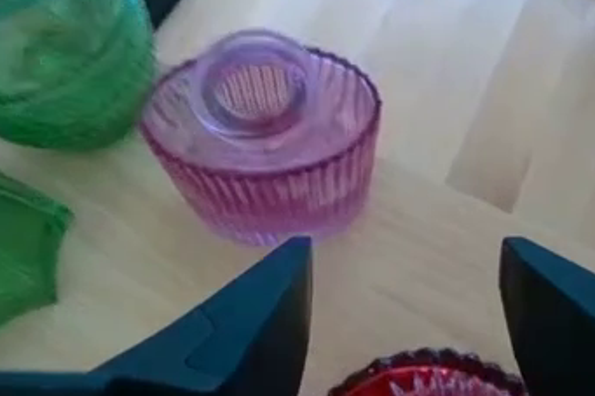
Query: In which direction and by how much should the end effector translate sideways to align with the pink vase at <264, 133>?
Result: left: 3.2 centimeters
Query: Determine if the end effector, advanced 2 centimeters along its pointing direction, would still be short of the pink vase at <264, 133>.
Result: yep
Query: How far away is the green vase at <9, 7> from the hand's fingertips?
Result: about 12.5 centimeters
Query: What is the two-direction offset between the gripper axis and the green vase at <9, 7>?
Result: left: 10.2 centimeters, then up: 4.3 centimeters
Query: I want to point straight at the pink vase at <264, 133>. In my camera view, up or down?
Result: up
